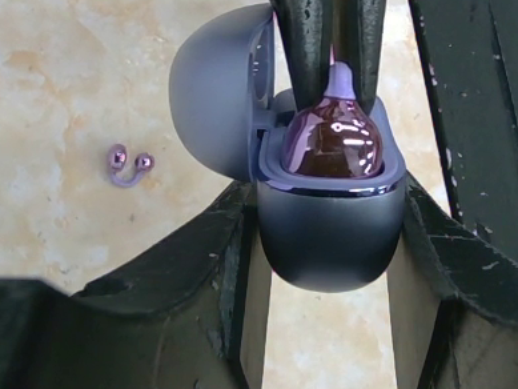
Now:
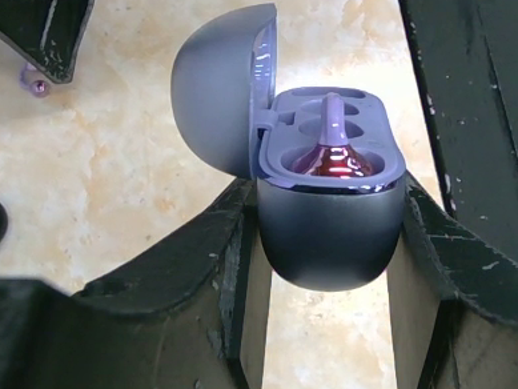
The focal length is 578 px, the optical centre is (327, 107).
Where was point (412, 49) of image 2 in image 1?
[414, 15]
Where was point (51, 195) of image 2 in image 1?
[19, 171]
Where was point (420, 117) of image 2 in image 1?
[421, 89]
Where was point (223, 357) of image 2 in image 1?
on the gripper
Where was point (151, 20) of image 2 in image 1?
out of view
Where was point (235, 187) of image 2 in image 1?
on the gripper
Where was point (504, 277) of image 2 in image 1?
on the gripper
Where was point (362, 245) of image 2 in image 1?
on the gripper
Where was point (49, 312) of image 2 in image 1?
on the gripper
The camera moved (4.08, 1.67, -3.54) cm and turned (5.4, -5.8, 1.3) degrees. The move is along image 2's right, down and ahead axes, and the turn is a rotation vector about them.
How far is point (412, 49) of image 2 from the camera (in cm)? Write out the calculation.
In image 1: (414, 15)
Lens distortion: small
Corrected for the turn = (414, 15) rotated by (-5.4, 5.8, -1.3) degrees = (472, 66)
Parallax in x = 472 - 412 = 60 px
Pixels from centre = 472 - 327 = 145 px
Depth = (focal length * move right - pixels from centre * move ahead) / parallax = (578 * 4.08 - 145 * (-3.54)) / 60 = (2358.24 - (-513.3)) / 60 = 2871.54 / 60 = 47.9 cm
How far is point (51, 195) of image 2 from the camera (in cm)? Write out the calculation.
In image 1: (19, 171)
Lens distortion: small
Corrected for the turn = (19, 171) rotated by (-5.4, 5.8, -1.3) degrees = (89, 229)
Parallax in x = 89 - 51 = 38 px
Pixels from centre = 89 - 327 = -238 px
Depth = (focal length * move right - pixels from centre * move ahead) / parallax = (578 * 4.08 - (-238) * (-3.54)) / 38 = (2358.24 - 842.52) / 38 = 1515.72 / 38 = 39.9 cm
